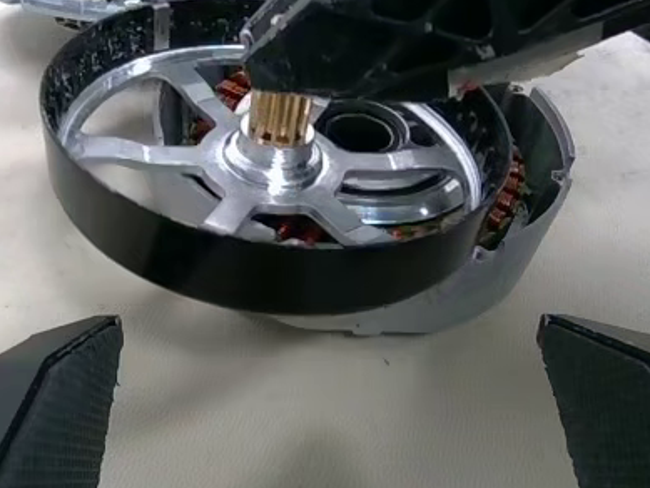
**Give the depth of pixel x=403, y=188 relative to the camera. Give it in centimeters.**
13.7

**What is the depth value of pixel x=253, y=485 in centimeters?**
10.9

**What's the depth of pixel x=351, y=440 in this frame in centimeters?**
11.8

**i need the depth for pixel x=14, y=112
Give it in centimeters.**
17.3

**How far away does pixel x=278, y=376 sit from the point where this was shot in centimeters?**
12.6

